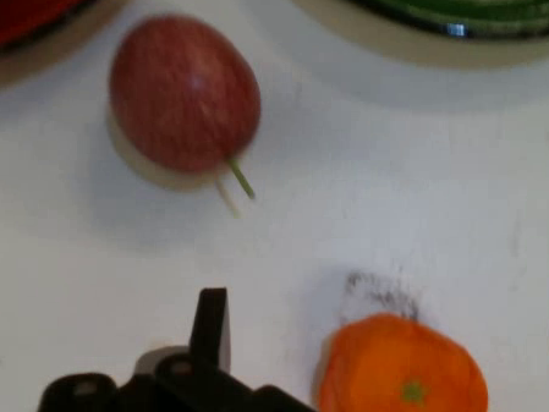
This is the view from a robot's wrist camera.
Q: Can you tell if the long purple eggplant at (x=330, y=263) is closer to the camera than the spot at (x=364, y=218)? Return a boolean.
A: I don't see a long purple eggplant.
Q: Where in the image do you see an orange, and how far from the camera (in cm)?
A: (x=401, y=373), 27.3 centimeters
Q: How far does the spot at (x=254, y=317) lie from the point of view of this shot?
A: Estimated at 32.0 centimeters.
